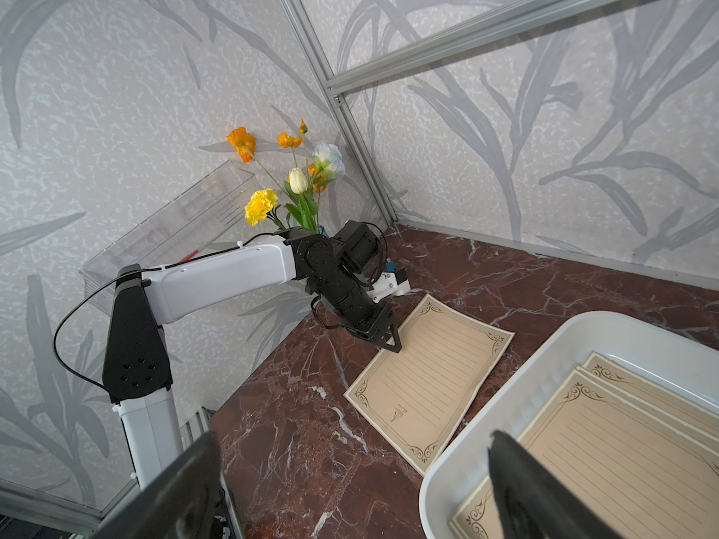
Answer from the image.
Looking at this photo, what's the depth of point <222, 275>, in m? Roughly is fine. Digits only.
0.36
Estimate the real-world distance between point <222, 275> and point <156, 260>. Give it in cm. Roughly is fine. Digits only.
37
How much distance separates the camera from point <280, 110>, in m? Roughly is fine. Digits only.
0.71
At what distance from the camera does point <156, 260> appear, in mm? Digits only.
628
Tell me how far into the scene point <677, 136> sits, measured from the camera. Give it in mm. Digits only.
392
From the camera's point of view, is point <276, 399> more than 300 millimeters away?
yes
